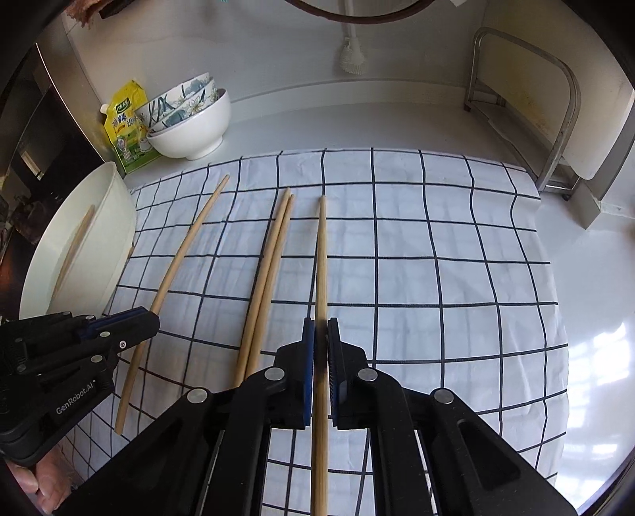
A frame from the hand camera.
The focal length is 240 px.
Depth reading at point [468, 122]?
About 27.4 cm.
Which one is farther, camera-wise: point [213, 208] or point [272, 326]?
Point [213, 208], by depth.
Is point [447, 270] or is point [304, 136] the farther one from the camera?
I'd go with point [304, 136].
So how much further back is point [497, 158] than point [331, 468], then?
Looks like 11.0 cm.
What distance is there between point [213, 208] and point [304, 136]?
approx 15.5 cm
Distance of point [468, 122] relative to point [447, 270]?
~28.4 cm
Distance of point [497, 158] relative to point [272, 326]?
Around 32.8 cm.
